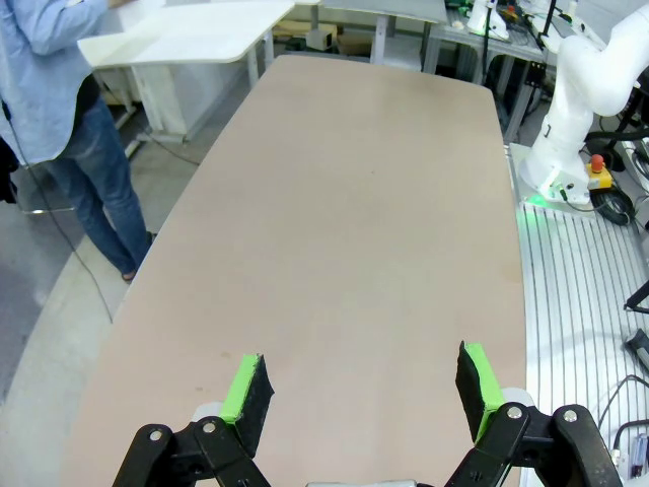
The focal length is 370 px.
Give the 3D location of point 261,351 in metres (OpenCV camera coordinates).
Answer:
(-0.084, 0.135, 0.468)

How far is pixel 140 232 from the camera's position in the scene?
1.36 meters

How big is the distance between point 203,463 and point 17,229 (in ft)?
8.73

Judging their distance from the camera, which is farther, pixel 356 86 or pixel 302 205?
pixel 356 86

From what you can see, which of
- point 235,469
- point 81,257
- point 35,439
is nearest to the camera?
point 235,469

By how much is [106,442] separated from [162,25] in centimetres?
154.2

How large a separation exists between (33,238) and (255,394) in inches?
96.54

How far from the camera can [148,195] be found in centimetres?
195.3

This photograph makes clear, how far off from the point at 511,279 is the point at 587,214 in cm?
49.6

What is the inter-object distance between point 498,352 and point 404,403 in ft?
0.51

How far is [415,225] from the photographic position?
591mm

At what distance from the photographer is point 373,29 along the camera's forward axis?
3.54 m

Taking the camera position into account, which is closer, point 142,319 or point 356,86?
point 142,319

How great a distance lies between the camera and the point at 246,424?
0.10 m

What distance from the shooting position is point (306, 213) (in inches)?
23.78

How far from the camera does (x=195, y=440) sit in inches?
3.55

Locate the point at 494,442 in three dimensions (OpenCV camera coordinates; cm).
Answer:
(4.3, 4.9, 7.8)

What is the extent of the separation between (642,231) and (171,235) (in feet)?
3.84

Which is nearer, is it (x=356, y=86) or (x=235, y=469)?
(x=235, y=469)

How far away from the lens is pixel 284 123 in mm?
750

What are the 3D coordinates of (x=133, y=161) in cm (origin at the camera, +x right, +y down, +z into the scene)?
(-124.6, -56.9, 212.5)

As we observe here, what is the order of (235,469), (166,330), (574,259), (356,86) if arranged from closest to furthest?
1. (235,469)
2. (166,330)
3. (574,259)
4. (356,86)

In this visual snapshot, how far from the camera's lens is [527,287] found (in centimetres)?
67.2
